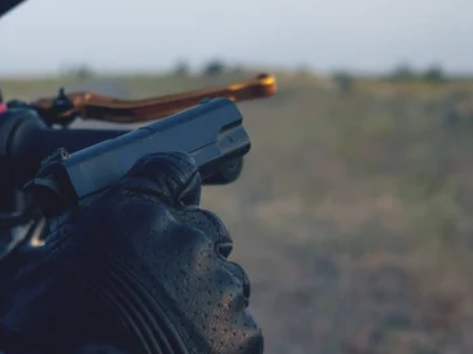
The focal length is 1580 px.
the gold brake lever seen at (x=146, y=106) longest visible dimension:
18.3 centimetres
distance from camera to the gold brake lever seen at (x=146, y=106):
119.6 centimetres
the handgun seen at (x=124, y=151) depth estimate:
91.7 centimetres
